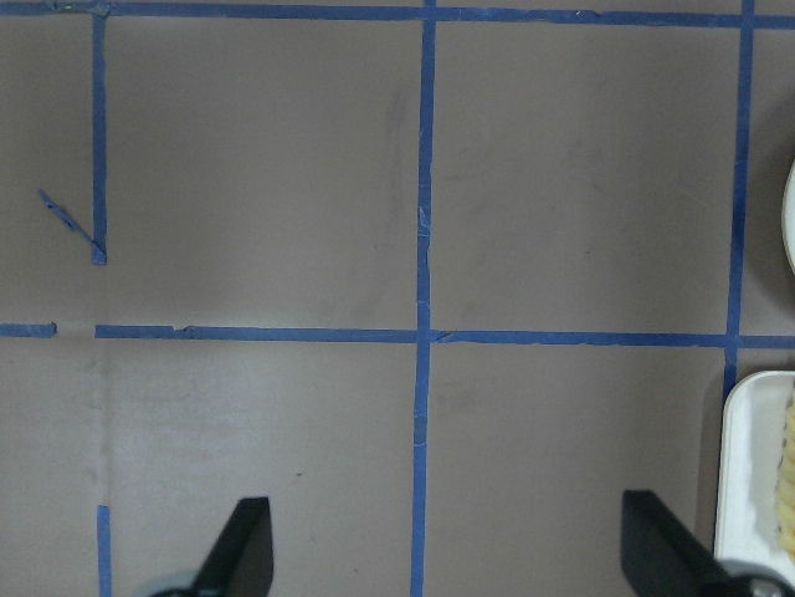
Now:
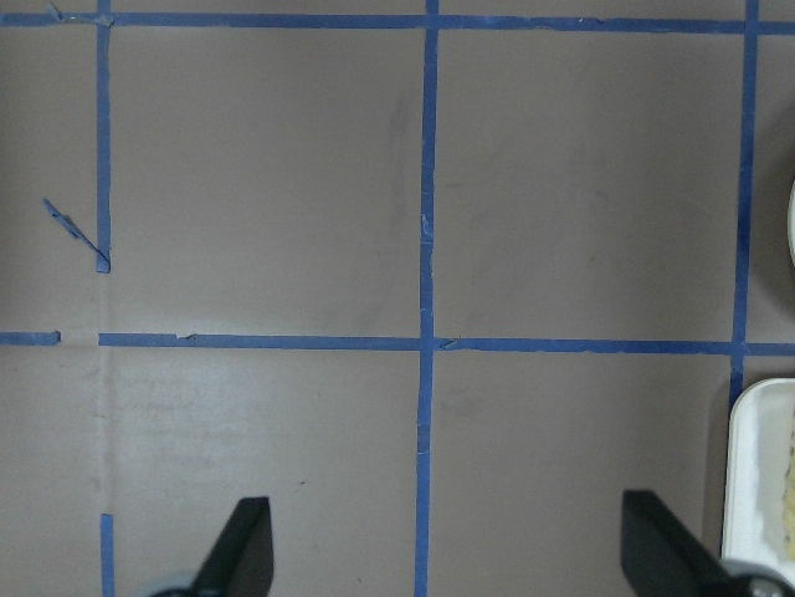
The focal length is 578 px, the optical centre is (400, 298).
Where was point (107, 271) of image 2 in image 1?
[103, 263]
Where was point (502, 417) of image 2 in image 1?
[498, 409]
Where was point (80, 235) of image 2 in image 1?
[76, 226]
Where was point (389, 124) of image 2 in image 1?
[386, 117]
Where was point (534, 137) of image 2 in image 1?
[532, 130]
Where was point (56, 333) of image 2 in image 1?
[52, 325]
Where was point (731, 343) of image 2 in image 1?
[725, 336]
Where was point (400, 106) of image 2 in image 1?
[398, 98]
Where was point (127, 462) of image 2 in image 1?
[124, 453]
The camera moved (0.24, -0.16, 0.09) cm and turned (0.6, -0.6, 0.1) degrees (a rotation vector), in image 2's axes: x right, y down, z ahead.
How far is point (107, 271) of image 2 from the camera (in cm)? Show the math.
Same point in image 1: (103, 263)
Lens distortion: small
Without the rotation = (103, 263) rotated by (-0.6, 0.6, -0.1) degrees = (111, 270)
Parallax in x = 111 − 107 = 4 px, too small to triangulate
Depth by eye ≈ 43.6 cm
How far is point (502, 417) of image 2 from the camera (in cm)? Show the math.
Same point in image 1: (498, 409)
Lens distortion: small
Without the rotation = (498, 409) rotated by (-0.6, 0.6, -0.1) degrees = (505, 415)
Parallax in x = 505 − 502 = 3 px, too small to triangulate
Depth by eye ≈ 44.4 cm
